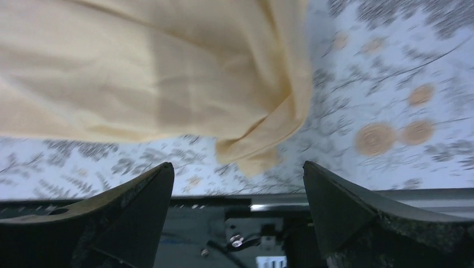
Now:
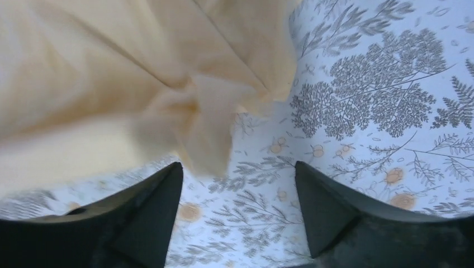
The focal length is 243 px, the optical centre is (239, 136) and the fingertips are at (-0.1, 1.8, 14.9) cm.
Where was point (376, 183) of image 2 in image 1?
[396, 101]
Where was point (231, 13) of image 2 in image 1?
out of view
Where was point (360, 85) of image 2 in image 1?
out of view
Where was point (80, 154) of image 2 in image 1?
out of view
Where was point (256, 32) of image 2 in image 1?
out of view
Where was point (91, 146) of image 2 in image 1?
out of view
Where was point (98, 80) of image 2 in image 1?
out of view
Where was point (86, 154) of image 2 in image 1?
out of view
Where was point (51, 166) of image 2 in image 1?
out of view
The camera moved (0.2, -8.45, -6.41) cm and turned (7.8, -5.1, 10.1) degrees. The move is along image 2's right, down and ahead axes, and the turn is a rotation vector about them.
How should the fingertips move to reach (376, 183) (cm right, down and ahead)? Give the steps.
Match in image 1: (396, 101)
Lens distortion: small
With the camera's turn undone = (396, 101) rotated by (-7.8, 5.1, -10.1) degrees = (419, 103)
Disparity in y = 103 - 183 = -80 px
Pixels from centre = 103 - 136 = -33 px
Depth = (focal length * move down - pixels from centre * move ahead) / disparity = (243 * (-8.45) - (-33) * (-6.41)) / (-80) = (-2053.35 - 211.53) / (-80) = -2264.88 / (-80) = 28.3 cm
Right of the camera ~ 16.2 cm
Down from the camera ~ 5.5 cm
Offset = (right, down, depth) - fingertips = (16.2, 5.5, 28.3) - (-0.1, 1.8, 14.9) = (16.3, 3.7, 13.4) cm
Between the fingers? no
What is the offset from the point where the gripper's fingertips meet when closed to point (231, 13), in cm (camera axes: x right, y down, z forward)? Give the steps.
Match in image 1: out of view, so can't triangulate
Depth by eye ~ 22.8 cm
Right of the camera ~ -0.7 cm
Down from the camera ~ -11.7 cm
Offset = (right, down, depth) - fingertips = (-0.7, -11.7, 22.8) - (-0.1, 1.8, 14.9) = (-0.6, -13.5, 7.9) cm
Between the fingers? no
